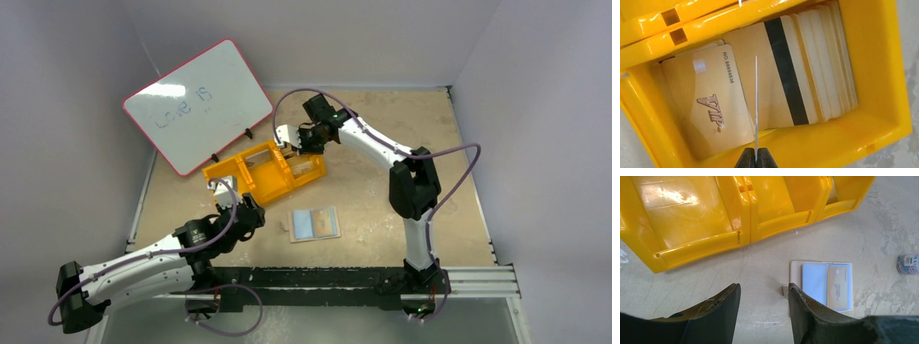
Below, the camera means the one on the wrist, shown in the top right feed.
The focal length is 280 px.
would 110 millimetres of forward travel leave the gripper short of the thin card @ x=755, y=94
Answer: No
